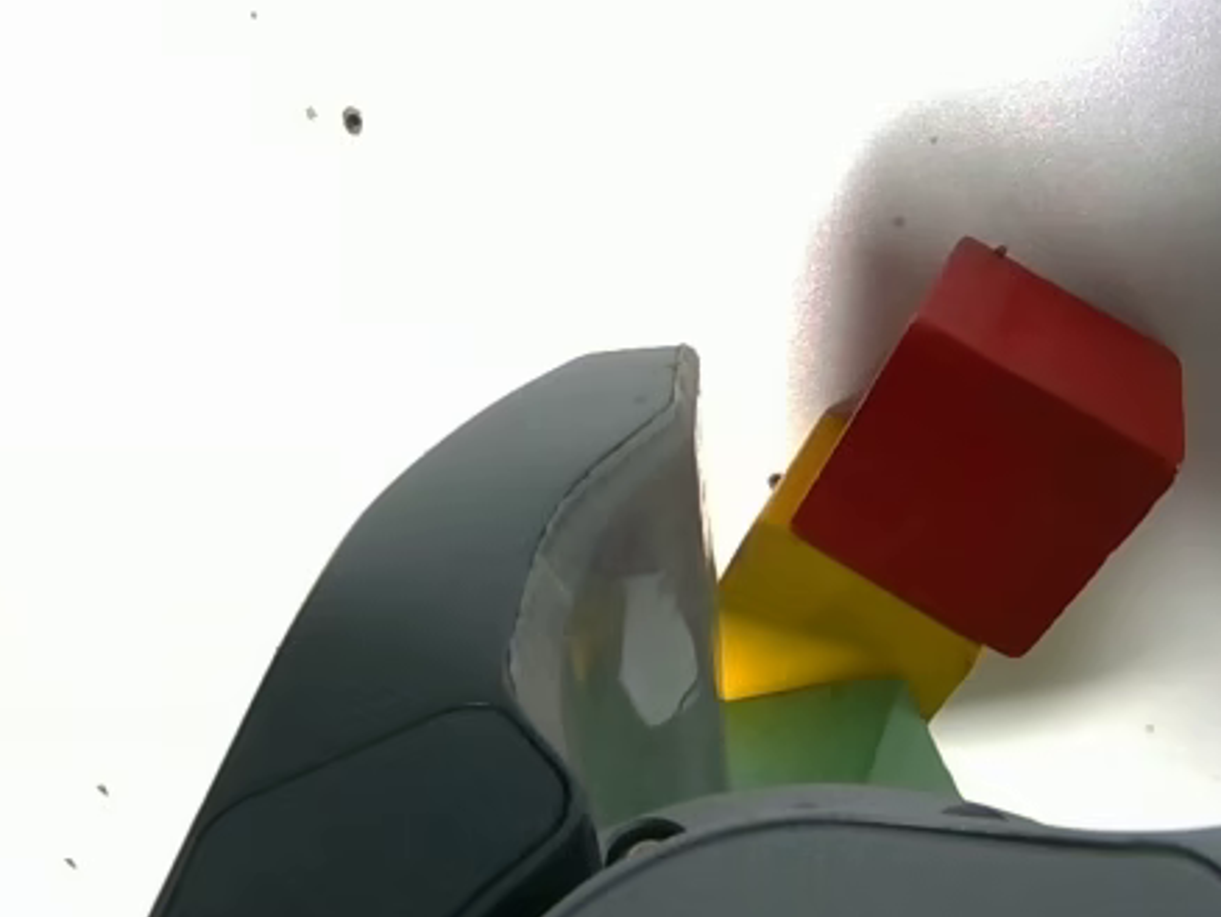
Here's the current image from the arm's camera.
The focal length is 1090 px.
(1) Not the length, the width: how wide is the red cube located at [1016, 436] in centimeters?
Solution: 3.9cm or so.
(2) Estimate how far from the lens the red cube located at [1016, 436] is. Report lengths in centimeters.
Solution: Roughly 14.4cm from the viewpoint.
